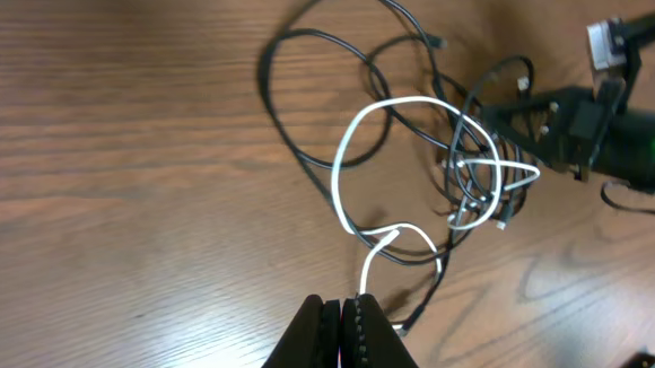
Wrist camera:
<question>i need the depth for point x=77, y=94
Say it as you would aloud.</question>
<answer>Twenty-six centimetres.</answer>
<question>Please tell me the depth of point x=263, y=110 as seen from the camera. Say it as you would aloud.</question>
<answer>Thirty-one centimetres.</answer>
<question>I'm trying to figure out how much farther back point x=332, y=92 is than point x=169, y=352. Any idea? Say it as you would aloud.</question>
<answer>Seven centimetres.</answer>
<question>Is point x=92, y=357 nearer the camera than point x=498, y=236, or is it the reverse?</question>
<answer>Point x=92, y=357.</answer>
<question>What's the z-distance of point x=278, y=227 from the camera? Say it as you would aloud.</question>
<answer>Thirty-one centimetres.</answer>
<question>In the actual world, point x=77, y=94 is how far from point x=278, y=227? Say it as you would aloud.</question>
<answer>Seventeen centimetres.</answer>
